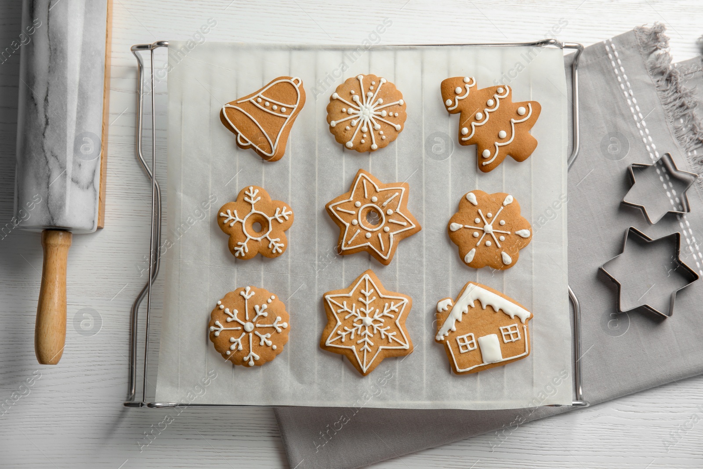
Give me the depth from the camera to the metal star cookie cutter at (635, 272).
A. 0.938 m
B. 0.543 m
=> B.
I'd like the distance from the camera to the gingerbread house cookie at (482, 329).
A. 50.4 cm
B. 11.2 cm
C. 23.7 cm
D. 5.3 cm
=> A.
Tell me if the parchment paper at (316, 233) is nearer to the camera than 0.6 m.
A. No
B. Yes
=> B.
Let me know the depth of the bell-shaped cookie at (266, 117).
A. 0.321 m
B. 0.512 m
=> B.
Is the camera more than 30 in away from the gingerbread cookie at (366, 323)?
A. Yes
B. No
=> B.
